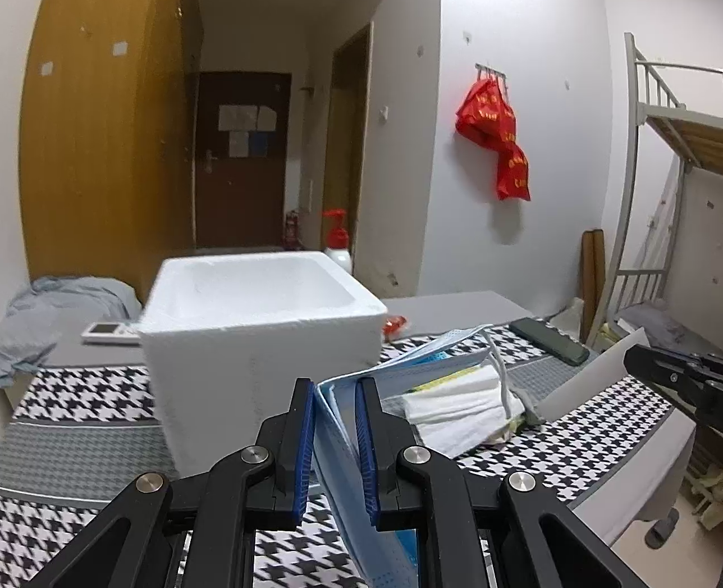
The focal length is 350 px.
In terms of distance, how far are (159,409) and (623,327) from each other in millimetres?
1766

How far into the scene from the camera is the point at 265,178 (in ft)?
11.906

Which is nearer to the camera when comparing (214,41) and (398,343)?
(398,343)

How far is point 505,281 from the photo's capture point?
73.32 inches

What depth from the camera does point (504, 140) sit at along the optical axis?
1.389 meters

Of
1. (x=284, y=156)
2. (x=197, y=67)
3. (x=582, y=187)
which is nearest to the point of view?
(x=582, y=187)

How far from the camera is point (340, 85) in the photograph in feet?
8.319

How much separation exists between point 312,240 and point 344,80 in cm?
156.2

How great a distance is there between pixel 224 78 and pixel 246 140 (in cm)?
78.7

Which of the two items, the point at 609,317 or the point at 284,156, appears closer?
the point at 609,317

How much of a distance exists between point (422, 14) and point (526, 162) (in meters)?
0.912

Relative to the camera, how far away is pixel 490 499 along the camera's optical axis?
6.5cm

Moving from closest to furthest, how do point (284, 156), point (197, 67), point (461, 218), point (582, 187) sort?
point (461, 218) < point (582, 187) < point (197, 67) < point (284, 156)

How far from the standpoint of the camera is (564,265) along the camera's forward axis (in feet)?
6.715

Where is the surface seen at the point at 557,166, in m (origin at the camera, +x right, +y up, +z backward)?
(1.178, 0.754, -1.724)

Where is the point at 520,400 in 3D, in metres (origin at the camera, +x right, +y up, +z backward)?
(0.191, -0.125, -0.369)

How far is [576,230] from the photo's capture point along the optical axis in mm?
1988

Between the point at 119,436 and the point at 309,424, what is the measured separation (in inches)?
12.75

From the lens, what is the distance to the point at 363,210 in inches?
86.13

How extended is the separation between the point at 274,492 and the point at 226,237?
3993 mm

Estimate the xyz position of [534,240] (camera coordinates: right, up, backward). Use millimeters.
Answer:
(1026, 314, -1845)

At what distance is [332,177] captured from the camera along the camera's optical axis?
2839 millimetres

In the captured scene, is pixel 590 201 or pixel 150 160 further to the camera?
pixel 590 201
